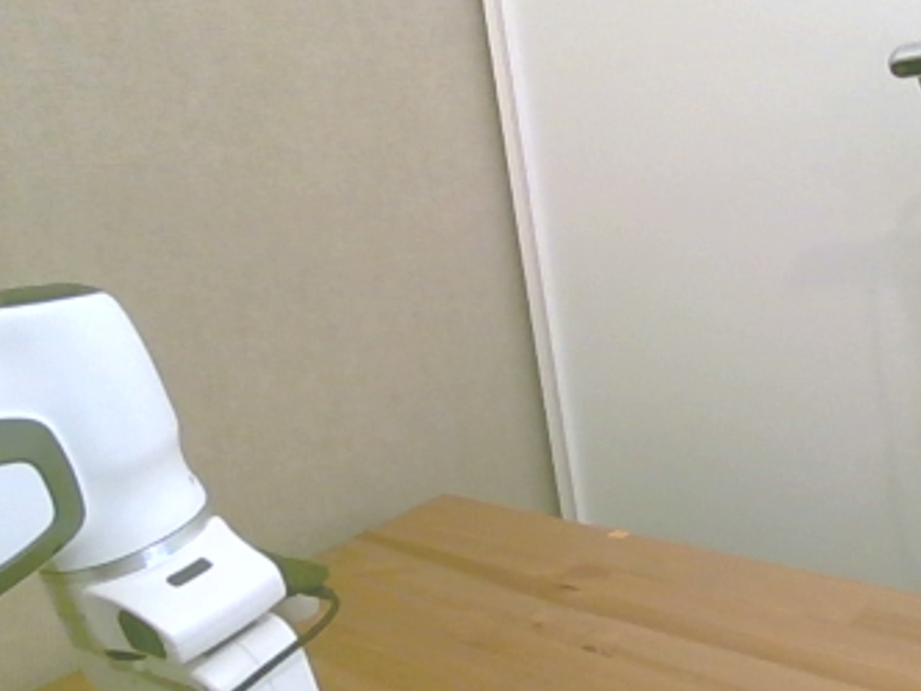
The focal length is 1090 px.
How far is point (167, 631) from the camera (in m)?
0.494
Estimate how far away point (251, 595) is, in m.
0.519
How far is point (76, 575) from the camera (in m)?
0.520
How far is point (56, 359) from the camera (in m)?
0.494
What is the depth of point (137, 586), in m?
0.519
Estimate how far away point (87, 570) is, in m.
0.519
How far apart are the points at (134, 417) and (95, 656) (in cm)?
18.5
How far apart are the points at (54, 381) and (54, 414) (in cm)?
1.5
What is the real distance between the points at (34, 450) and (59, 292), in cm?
7.6
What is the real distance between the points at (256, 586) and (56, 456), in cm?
10.8
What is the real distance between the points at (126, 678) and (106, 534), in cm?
12.7
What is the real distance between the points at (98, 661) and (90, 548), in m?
0.140
